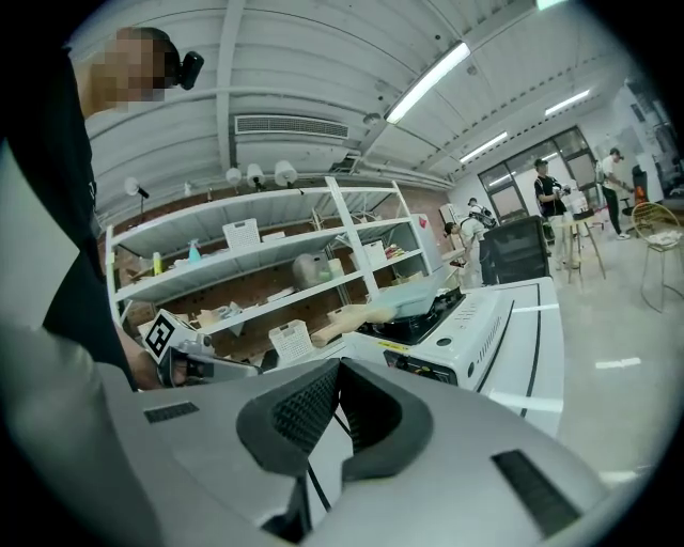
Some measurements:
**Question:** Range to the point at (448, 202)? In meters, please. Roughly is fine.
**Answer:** The depth is 4.30 meters.

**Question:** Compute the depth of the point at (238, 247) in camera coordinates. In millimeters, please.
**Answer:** I'd say 1050 millimeters.

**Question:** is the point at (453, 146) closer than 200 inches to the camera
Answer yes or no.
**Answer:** Yes

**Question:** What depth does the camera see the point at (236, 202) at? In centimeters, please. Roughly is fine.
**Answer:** 102 centimeters, roughly.

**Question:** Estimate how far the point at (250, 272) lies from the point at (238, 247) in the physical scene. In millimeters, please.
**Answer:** Around 603 millimeters.

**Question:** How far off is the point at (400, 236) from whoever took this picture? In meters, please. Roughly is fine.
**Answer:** I'd estimate 2.19 meters.

